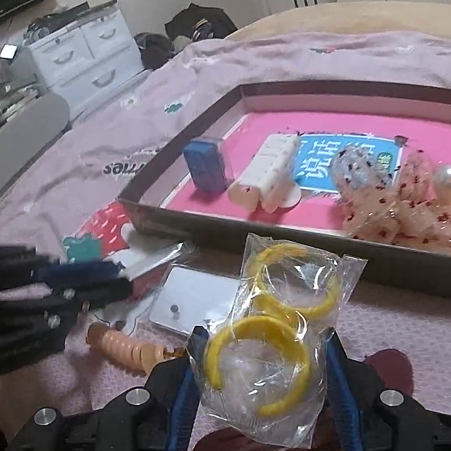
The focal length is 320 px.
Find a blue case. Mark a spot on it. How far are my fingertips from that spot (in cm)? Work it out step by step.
Where the fingertips would meet: at (266, 345), depth ≈ 12.9 cm
Blue case: at (205, 167), depth ≈ 25.3 cm
Ahead = object depth - fingertip depth = 25.3 - 12.9 = 12.4 cm
Right of the fingertips ≈ -5.0 cm
Down from the fingertips ≈ -11.1 cm
Straight-line distance = sqrt(ahead^2 + right^2 + down^2) = sqrt(12.4^2 + (-5.0)^2 + (-11.1)^2) = 17.4 cm
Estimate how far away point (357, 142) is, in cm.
27.4
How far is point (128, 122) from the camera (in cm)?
45.5
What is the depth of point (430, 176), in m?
0.18
